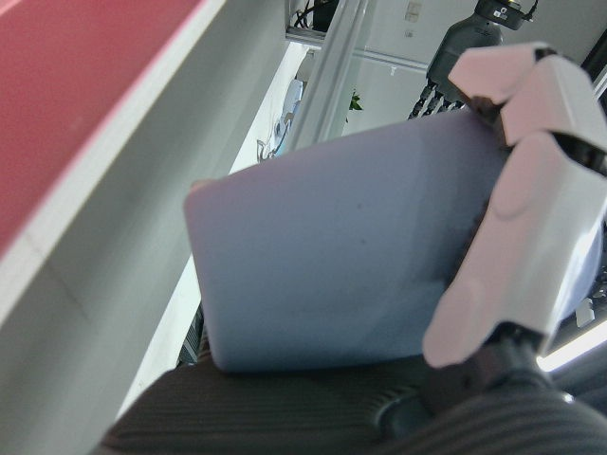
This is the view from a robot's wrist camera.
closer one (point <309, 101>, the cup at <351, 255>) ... The cup at <351, 255>.
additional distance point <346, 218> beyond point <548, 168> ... 1.0 inches.
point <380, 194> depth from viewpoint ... 4.3 inches.
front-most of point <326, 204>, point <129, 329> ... Point <326, 204>.
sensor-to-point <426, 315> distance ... 4.5 inches.
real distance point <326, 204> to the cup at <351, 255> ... 0.6 inches.
